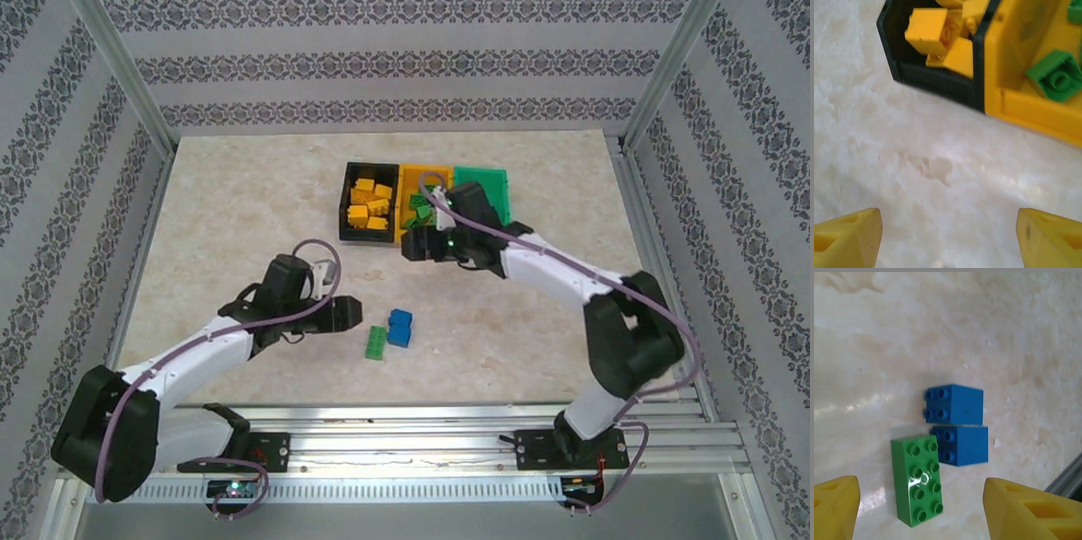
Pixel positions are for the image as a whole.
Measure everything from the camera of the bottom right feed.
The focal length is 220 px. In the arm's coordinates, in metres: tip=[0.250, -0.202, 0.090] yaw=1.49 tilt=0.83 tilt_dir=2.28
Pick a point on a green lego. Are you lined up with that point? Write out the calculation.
Green lego: at (917, 478)
Where the gripper would land, going straight down: (854, 464)
Error right in the picture ≈ 0.038 m
Error up in the picture ≈ -0.011 m
Picture right, in the arm's axes = (cos(yaw), sin(yaw)) = (cos(1.49), sin(1.49)) = (0.081, 0.997)
Picture up, in the arm's axes = (-sin(yaw), cos(yaw)) = (-0.997, 0.081)
Move = error right * picture right + error up * picture up = 0.038 * (0.081, 0.997) + (-0.011) * (-0.997, 0.081) = (0.014, 0.037) m
New position = tip + move = (0.250, -0.202) + (0.014, 0.037) = (0.264, -0.165) m
Distance to move = sqrt(0.014^2 + 0.037^2) = 0.040 m
Lined up (within 0.02 m)? 0.040 >= 0.02, so no
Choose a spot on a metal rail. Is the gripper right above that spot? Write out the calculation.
Metal rail: at (1080, 470)
Where the gripper would land, going straight down: (854, 464)
Error right in the picture ≈ 0.411 m
Error up in the picture ≈ -0.049 m
Picture right, in the arm's axes = (cos(yaw), sin(yaw)) = (cos(1.49), sin(1.49)) = (0.081, 0.997)
Picture up, in the arm's axes = (-sin(yaw), cos(yaw)) = (-0.997, 0.081)
Move = error right * picture right + error up * picture up = 0.411 * (0.081, 0.997) + (-0.049) * (-0.997, 0.081) = (0.082, 0.406) m
New position = tip + move = (0.250, -0.202) + (0.082, 0.406) = (0.332, 0.204) m
Distance to move = sqrt(0.082^2 + 0.406^2) = 0.414 m
Lined up (within 0.02 m)? 0.414 >= 0.02, so no
